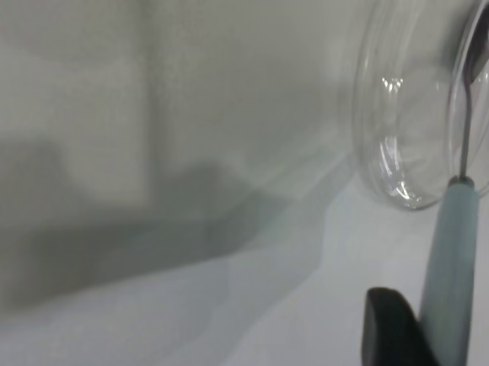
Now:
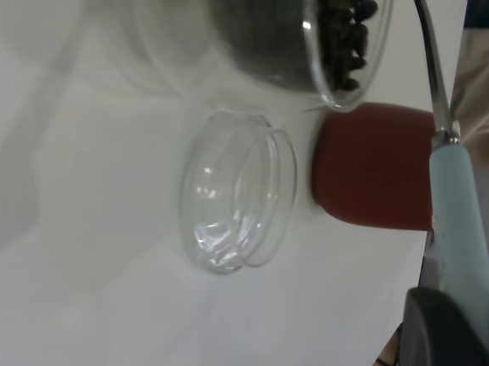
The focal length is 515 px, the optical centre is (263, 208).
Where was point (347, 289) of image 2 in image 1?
out of view
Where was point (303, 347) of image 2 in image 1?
[473, 343]
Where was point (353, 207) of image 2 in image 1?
out of view
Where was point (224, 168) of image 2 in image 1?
[431, 23]
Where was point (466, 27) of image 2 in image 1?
out of view
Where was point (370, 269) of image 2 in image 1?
out of view
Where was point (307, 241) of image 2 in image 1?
out of view
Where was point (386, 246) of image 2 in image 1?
out of view
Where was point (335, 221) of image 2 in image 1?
out of view
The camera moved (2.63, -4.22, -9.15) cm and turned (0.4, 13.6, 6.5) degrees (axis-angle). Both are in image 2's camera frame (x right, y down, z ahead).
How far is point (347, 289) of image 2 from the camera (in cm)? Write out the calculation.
In image 1: out of view, so can't triangulate
Estimated depth ≈ 52.4 cm
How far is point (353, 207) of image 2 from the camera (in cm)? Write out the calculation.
In image 1: out of view, so can't triangulate
Estimated depth ≈ 36.3 cm
